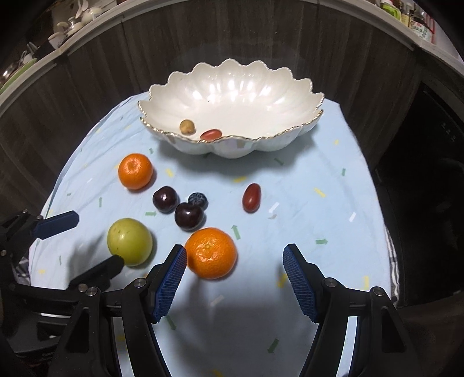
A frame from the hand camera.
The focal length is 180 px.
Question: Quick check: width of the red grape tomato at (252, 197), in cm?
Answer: roughly 1.9 cm

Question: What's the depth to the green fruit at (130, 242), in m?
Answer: roughly 0.138 m

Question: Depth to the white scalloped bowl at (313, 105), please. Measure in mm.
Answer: roughly 220 mm

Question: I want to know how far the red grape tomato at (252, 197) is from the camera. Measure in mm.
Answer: roughly 185 mm

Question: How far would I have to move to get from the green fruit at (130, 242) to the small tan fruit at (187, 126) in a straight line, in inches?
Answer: roughly 7.1 in

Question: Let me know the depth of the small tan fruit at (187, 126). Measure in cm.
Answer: roughly 24.1 cm

